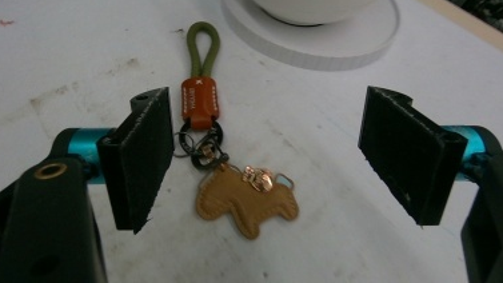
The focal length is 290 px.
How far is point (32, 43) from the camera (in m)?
0.219
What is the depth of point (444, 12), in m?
0.328
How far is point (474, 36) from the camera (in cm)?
28.6
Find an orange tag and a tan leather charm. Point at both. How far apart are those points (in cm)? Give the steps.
Orange tag: pixel (199, 106), depth ≈ 18.5 cm
Tan leather charm: pixel (227, 195), depth ≈ 16.1 cm
Gap in the image plane ≈ 5.4 cm
Depth gap = 18.5 − 16.1 = 2.4 cm
Straight-line distance = √(gap in the image plane² + depth gap²) = √(5.4² + 2.4²) = 5.9 cm
